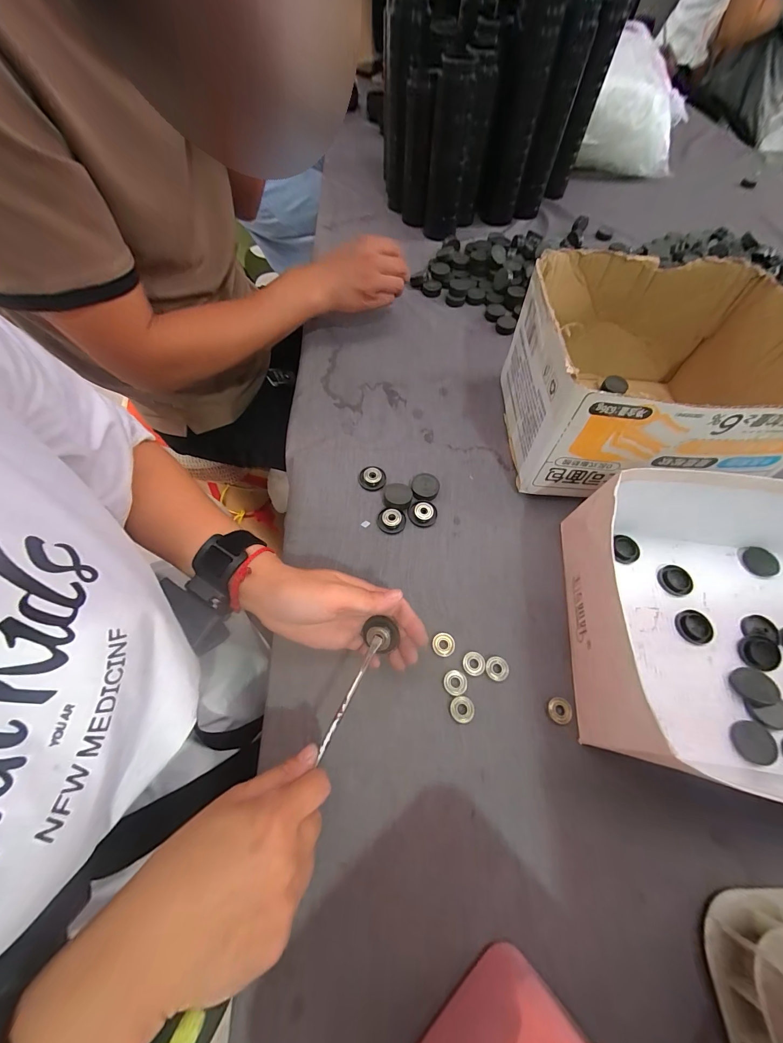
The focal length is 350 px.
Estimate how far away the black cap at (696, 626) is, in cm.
34.5
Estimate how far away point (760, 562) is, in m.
0.37
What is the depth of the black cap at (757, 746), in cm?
30.2
